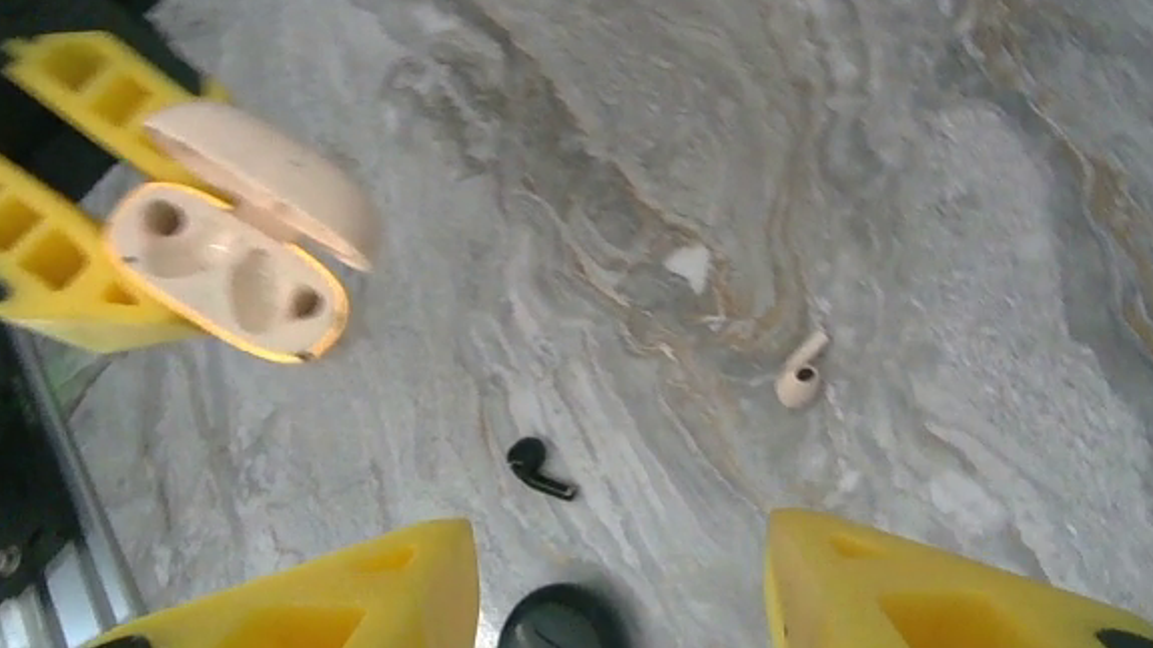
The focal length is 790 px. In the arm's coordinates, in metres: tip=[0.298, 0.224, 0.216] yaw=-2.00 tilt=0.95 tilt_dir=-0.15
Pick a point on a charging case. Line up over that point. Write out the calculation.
Charging case: at (219, 259)
Where the gripper would land: (835, 604)
Offset right in the image ≈ -0.091 m
Offset up in the image ≈ 0.061 m
Image right, in the arm's axes = (cos(yaw), sin(yaw)) = (cos(-2.00), sin(-2.00)) = (-0.416, -0.909)
Image up, in the arm's axes = (-sin(yaw), cos(yaw)) = (0.909, -0.416)
Move = offset right × image right + offset up × image up = -0.091 × (-0.416, -0.909) + 0.061 × (0.909, -0.416) = (0.093, 0.057) m
New position = tip + move = (0.298, 0.224) + (0.093, 0.057) = (0.391, 0.281) m
Length of the move = √(0.093² + 0.057²) = 0.109 m
Lined up before moving (within 0.02 m)? 0.109 ≥ 0.02, so no
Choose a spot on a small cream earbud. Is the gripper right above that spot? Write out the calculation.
Small cream earbud: at (799, 384)
Where the gripper would land: (835, 604)
Offset right in the image ≈ -0.002 m
Offset up in the image ≈ 0.071 m
Image right, in the arm's axes = (cos(yaw), sin(yaw)) = (cos(-2.00), sin(-2.00)) = (-0.416, -0.909)
Image up, in the arm's axes = (-sin(yaw), cos(yaw)) = (0.909, -0.416)
Move = offset right × image right + offset up × image up = -0.002 × (-0.416, -0.909) + 0.071 × (0.909, -0.416) = (0.065, -0.028) m
New position = tip + move = (0.298, 0.224) + (0.065, -0.028) = (0.363, 0.196) m
Length of the move = √(0.065² + (-0.028)²) = 0.071 m
Lined up (within 0.02 m)? 0.071 ≥ 0.02, so no
